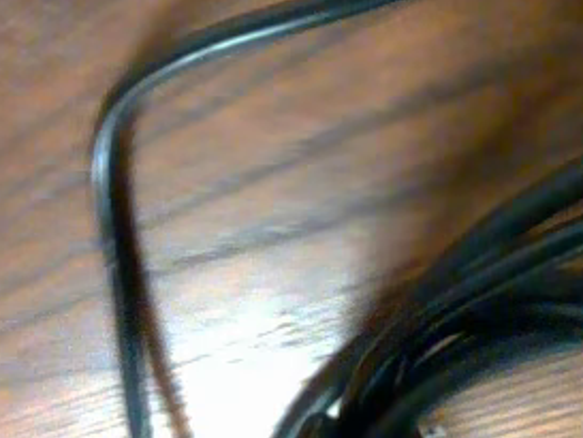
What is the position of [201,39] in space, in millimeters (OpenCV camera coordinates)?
(-11, -22, 87)

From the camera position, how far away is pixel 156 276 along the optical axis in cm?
10.6

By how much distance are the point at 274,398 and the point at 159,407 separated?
2.1 cm

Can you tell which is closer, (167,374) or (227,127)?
(227,127)

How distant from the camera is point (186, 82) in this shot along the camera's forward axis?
0.09 m

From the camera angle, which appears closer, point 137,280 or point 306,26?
point 306,26

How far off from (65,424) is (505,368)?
7.7 cm

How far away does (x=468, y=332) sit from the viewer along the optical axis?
0.296 ft

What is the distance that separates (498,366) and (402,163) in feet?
0.10

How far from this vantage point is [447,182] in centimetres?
8.5

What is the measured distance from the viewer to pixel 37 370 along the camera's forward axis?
0.12 metres

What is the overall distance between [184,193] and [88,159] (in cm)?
1.5

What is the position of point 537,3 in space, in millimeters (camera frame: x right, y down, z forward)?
(27, -24, 73)

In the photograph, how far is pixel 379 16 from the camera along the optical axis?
7.9cm

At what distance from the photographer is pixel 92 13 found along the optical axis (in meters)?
0.09

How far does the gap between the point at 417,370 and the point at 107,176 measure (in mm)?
51

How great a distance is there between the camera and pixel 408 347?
0.09 metres

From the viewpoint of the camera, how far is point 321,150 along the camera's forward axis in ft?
0.29

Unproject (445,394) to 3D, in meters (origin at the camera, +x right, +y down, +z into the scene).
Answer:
(0.021, 0.024, 0.094)

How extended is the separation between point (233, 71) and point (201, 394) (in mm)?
53
